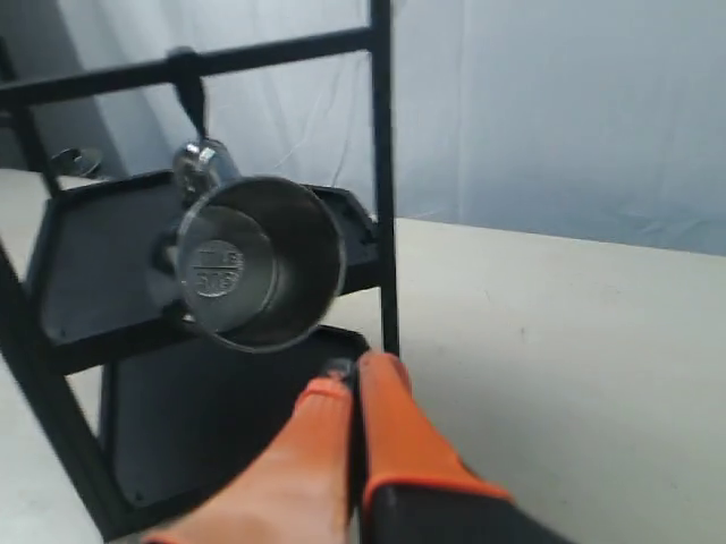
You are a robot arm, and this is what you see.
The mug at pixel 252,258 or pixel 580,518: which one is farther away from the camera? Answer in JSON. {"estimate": "pixel 580,518"}
